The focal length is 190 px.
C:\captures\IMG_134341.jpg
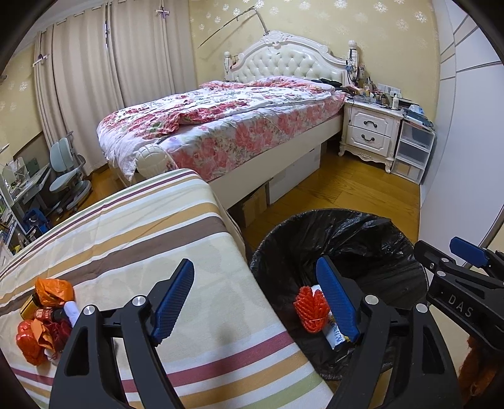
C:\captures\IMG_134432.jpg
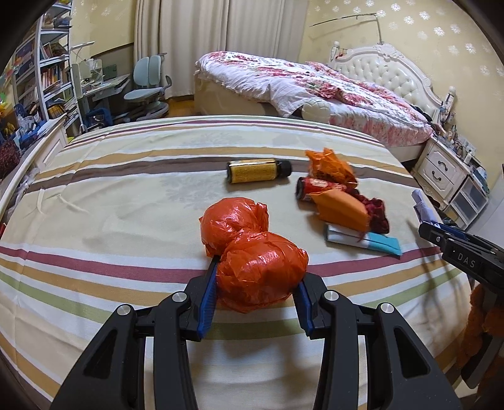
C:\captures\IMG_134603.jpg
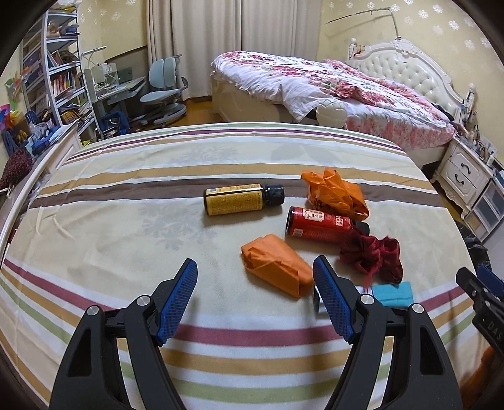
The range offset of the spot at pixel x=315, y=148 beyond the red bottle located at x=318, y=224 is 118mm.
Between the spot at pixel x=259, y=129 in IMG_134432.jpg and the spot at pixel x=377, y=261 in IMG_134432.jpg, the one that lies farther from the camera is the spot at pixel x=259, y=129 in IMG_134432.jpg.
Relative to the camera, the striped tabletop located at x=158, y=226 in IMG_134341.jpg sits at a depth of 221mm.
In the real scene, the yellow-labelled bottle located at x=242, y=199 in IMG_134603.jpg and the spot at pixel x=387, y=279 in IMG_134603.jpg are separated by 141mm, point to point.
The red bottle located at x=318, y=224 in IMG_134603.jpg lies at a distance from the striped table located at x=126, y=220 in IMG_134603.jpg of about 184mm.
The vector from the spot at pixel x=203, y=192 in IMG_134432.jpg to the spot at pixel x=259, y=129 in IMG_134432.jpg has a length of 180mm.
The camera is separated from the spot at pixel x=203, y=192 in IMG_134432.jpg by 195mm.
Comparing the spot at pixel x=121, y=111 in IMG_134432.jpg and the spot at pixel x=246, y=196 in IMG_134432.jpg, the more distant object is the spot at pixel x=121, y=111 in IMG_134432.jpg.
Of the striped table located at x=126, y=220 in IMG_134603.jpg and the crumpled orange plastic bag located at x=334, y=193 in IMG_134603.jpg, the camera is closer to the crumpled orange plastic bag.
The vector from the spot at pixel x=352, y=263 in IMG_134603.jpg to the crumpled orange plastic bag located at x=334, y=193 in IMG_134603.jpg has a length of 59mm.
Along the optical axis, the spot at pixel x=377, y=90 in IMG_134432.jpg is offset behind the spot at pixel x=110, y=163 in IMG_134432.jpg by 1156mm.
